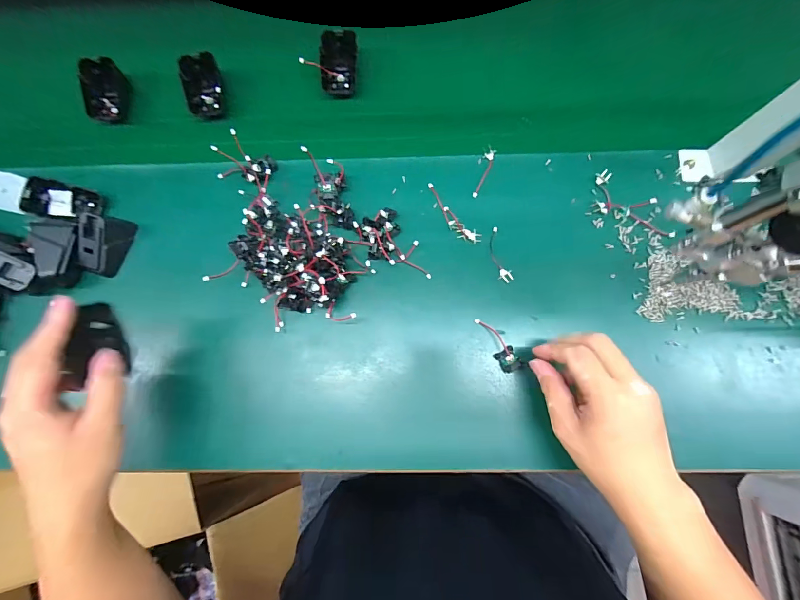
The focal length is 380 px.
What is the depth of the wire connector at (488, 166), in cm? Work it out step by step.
Opposite edges: (492, 147), (477, 198)
Actual span ≈ 6.1 cm
Apparent span = √((492 − 477)² + (198 − 147)²) = 53 px
Depth = focal length × actual span / apparent span = 380 × 6.1 / 53 = 43.7 cm
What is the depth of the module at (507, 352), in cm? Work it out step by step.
Opposite edges: (474, 322), (533, 355)
Actual span ≈ 7.2 cm
Apparent span = √((533 − 474)² + (355 − 322)²) = 68 px
Depth = focal length × actual span / apparent span = 380 × 7.2 / 68 = 40.2 cm
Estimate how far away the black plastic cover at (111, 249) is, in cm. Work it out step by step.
Opposite edges: (107, 215), (107, 277)
Actual span ≈ 7.0 cm
Apparent span = 277 − 215 = 62 px
Depth = focal length × actual span / apparent span = 380 × 7.0 / 62 = 42.9 cm
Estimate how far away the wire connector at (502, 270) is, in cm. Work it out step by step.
Opposite edges: (492, 228), (509, 283)
Actual span ≈ 6.5 cm
Apparent span = √((509 − 492)² + (283 − 228)²) = 58 px
Depth = focal length × actual span / apparent span = 380 × 6.5 / 58 = 42.6 cm
